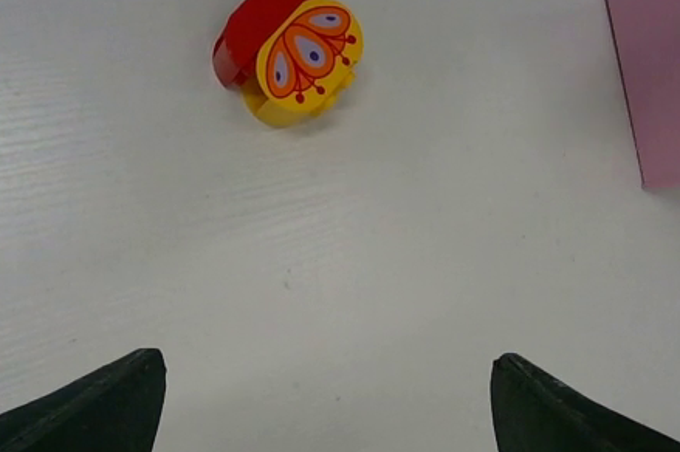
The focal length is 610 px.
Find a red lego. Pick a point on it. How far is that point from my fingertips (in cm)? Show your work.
Where the fingertips would meet: pixel (323, 365), depth ≈ 14.9 cm
Red lego: pixel (256, 16), depth ≈ 27.7 cm
Ahead = object depth - fingertip depth = 27.7 - 14.9 = 12.8 cm
Right of the fingertips ≈ -3.6 cm
Down from the fingertips ≈ -14.6 cm
Total distance = √(ahead² + right² + down²) = √(12.8² + (-3.6)² + (-14.6)²) = 19.7 cm
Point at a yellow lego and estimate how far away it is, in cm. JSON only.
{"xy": [304, 61], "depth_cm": 28.7}
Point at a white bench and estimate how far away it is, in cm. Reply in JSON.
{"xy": [321, 271], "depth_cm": 32.4}
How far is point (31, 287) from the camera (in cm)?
27.0
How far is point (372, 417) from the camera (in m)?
0.336
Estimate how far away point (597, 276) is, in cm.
39.9
